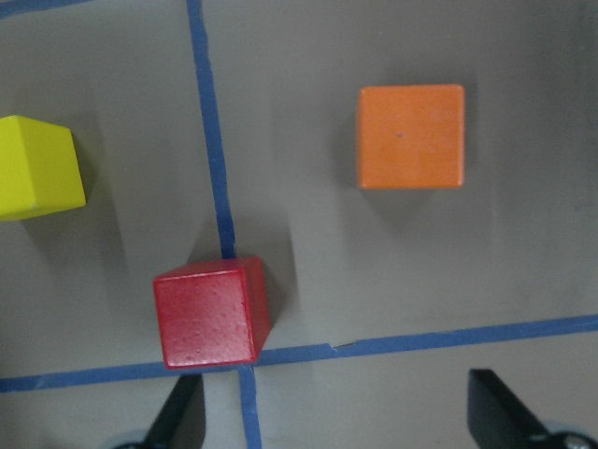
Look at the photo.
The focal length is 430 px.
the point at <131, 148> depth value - 27.1 centimeters
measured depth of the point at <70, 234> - 27.8 centimeters
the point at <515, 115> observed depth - 25.2 centimeters
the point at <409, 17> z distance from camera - 25.3 centimeters
